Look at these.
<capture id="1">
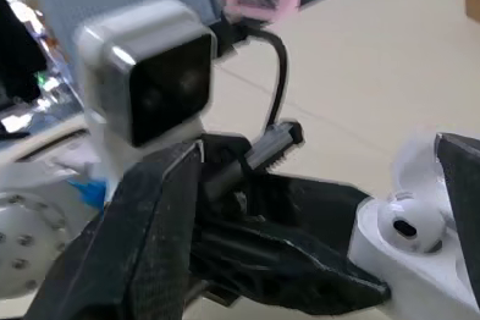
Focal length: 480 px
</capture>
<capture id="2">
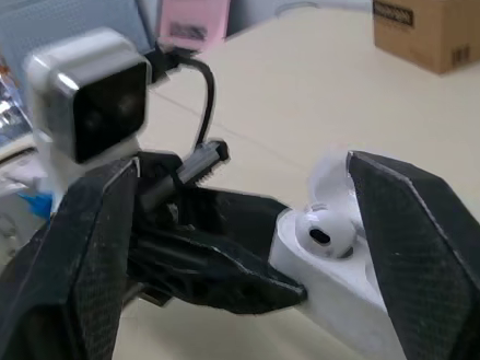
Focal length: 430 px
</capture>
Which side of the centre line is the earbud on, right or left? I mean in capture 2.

right

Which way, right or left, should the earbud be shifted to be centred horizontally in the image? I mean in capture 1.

left

